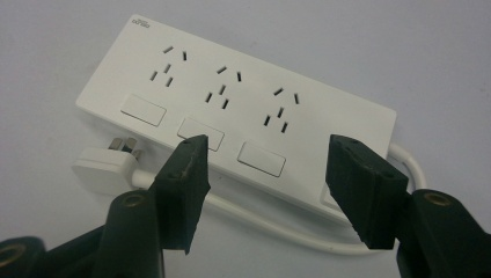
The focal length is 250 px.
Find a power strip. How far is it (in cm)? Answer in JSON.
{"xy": [177, 88], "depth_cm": 17.9}
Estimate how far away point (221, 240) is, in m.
0.175
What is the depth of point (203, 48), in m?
0.187
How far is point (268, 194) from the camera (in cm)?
18.3
